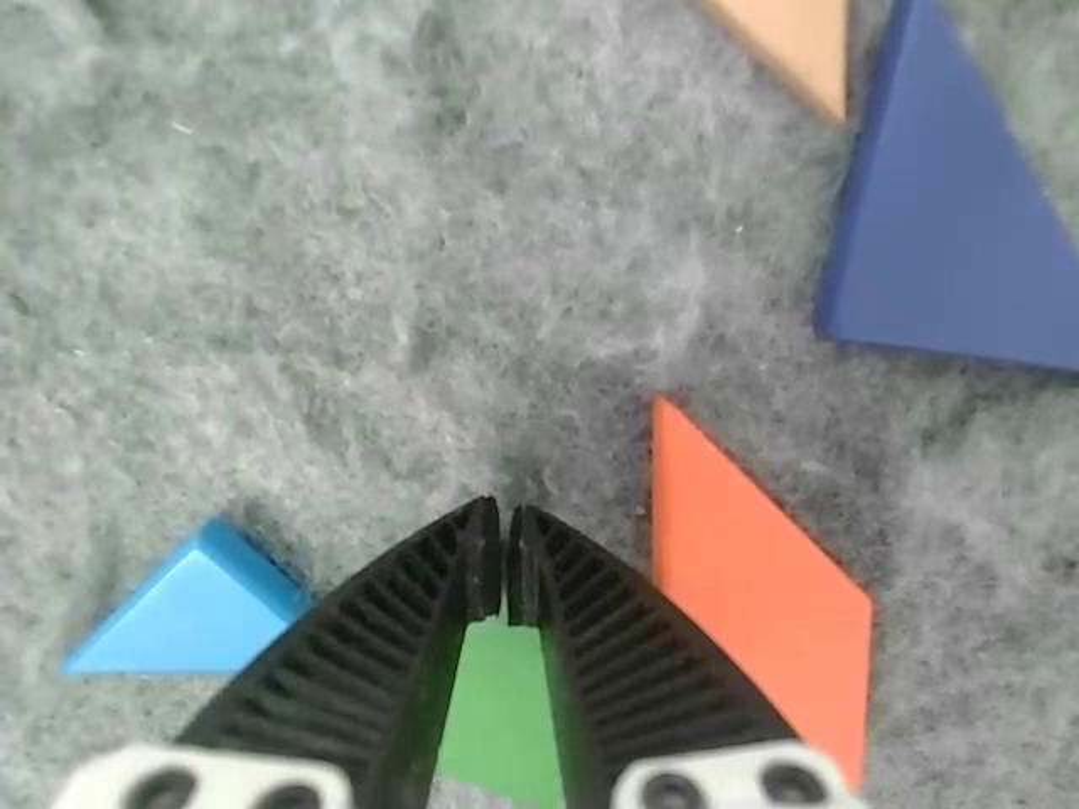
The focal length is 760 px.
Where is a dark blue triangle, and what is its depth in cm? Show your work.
Position in the image: (953, 260)
Endpoints: (945, 350), (980, 72)
Apparent size = √((980 - 945)² + (350 - 72)²) = 280 px
Physical size ≈ 3.8 cm
Distance from the camera = focal length × physical size / apparent size = 760 × 3.8 / 280 = 10.3 cm
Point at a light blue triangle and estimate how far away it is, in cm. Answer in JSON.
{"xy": [214, 605], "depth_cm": 12.0}
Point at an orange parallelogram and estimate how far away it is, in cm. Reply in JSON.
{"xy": [744, 572], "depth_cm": 11.9}
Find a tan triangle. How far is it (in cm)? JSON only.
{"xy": [799, 34], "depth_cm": 10.0}
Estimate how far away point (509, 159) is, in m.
0.11
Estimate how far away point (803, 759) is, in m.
0.07
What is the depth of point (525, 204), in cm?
11.3
